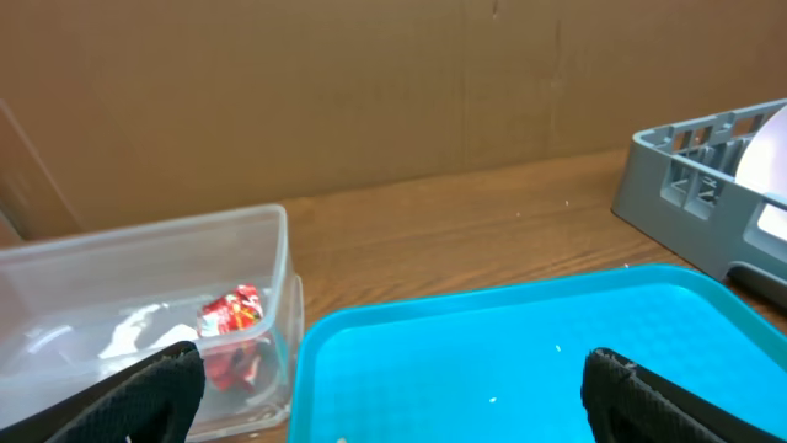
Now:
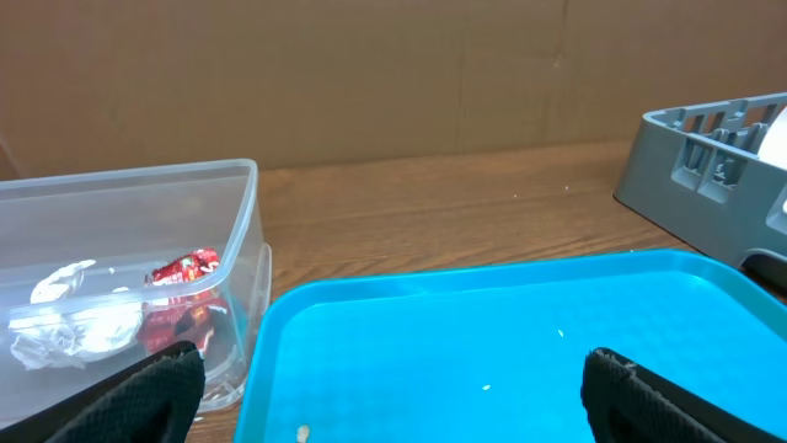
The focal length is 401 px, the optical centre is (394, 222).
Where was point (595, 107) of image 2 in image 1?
[593, 120]
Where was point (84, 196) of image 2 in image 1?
[140, 245]
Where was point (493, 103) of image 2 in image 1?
[495, 124]
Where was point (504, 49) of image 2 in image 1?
[503, 75]
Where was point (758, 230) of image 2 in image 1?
[736, 245]
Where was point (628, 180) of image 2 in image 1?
[623, 195]
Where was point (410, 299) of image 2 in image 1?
[425, 321]
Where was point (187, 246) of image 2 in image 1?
[228, 280]
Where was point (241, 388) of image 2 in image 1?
[288, 408]
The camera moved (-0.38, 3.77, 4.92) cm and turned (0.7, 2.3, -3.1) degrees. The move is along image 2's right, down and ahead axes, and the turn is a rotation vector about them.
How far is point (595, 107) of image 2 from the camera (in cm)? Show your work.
In image 1: (593, 120)
Lens distortion: small
Without the rotation = (593, 120) rotated by (-0.7, -2.3, 3.1) degrees = (578, 137)
Shift in y = 137 - 107 = 30 px
Pixels from centre = 137 - 222 = -85 px
Depth = (focal length * move down - pixels from centre * move ahead) / shift = (401 * 3.77 - (-85) * 4.92) / 30 = (1511.77 - (-418.2)) / 30 = 1929.97 / 30 = 64.3 cm
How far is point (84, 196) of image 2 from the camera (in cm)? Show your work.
In image 1: (140, 245)
Lens distortion: small
Without the rotation = (140, 245) rotated by (-0.7, -2.3, 3.1) degrees = (116, 236)
Shift in y = 236 - 196 = 40 px
Pixels from centre = 236 - 222 = 14 px
Depth = (focal length * move down - pixels from centre * move ahead) / shift = (401 * 3.77 - 14 * 4.92) / 40 = (1511.77 - 68.88) / 40 = 1442.89 / 40 = 36.1 cm
